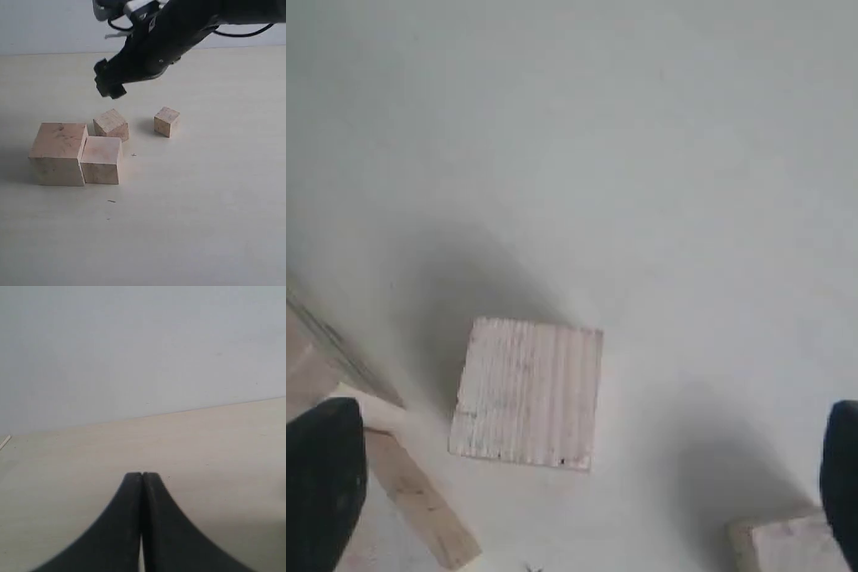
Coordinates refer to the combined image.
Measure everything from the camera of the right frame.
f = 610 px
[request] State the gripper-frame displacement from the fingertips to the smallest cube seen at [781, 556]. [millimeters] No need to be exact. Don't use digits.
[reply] Right: sixty-six millimetres / down: ninety-three millimetres / forward: sixty-two millimetres
